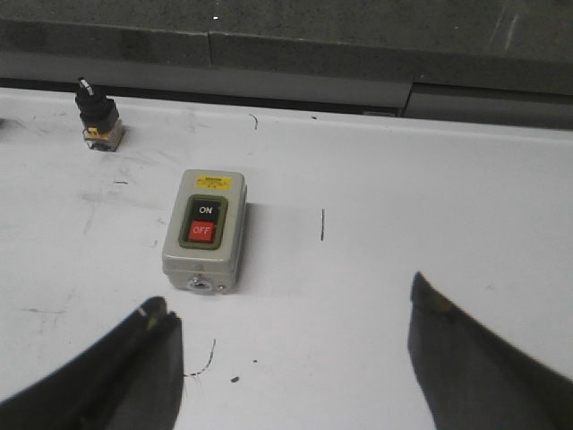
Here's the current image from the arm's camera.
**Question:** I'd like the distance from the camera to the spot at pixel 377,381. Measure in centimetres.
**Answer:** Close to 33.5 centimeters.

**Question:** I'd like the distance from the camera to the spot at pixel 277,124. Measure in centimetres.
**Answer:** Close to 50.6 centimeters.

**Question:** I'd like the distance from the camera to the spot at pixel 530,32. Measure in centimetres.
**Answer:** Close to 47.2 centimeters.

